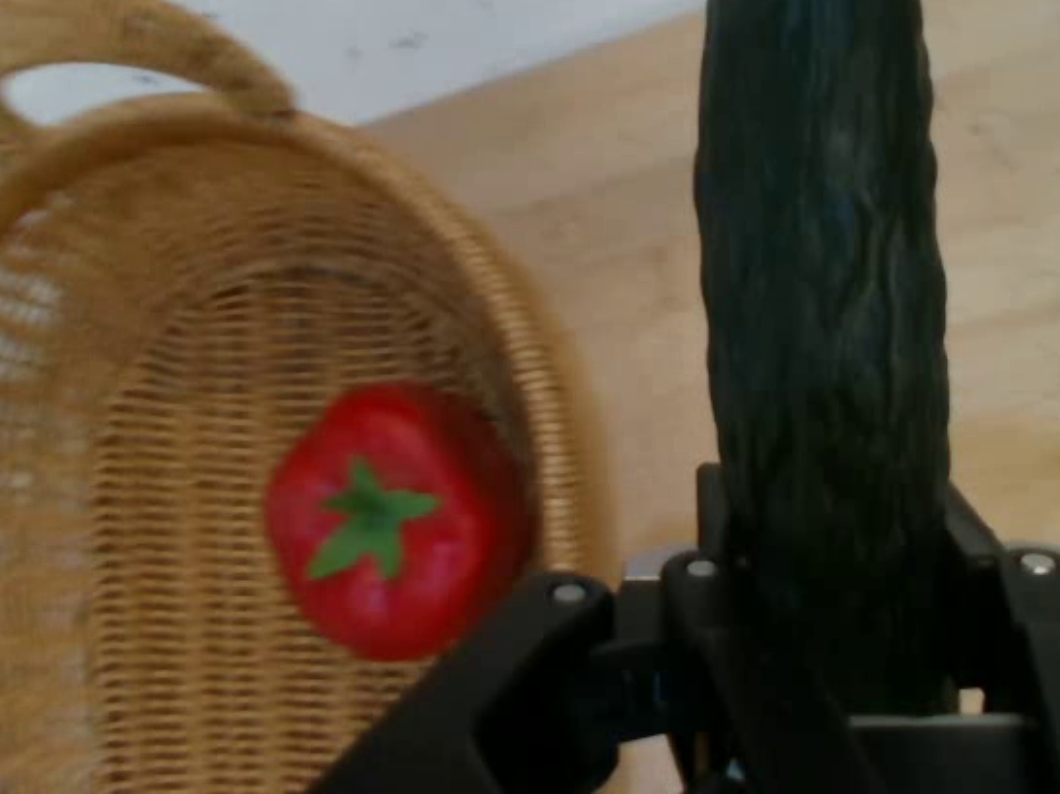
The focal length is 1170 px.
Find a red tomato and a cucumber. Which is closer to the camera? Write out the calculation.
Red tomato: at (393, 519), depth ~ 33.8 cm
Cucumber: at (822, 253), depth ~ 13.6 cm
Depths: 13.6 < 33.8
Answer: cucumber
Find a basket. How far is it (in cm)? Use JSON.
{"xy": [160, 445], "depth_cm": 42.2}
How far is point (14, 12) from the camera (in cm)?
31.7
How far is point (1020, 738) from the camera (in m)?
0.11
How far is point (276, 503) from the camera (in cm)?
35.8
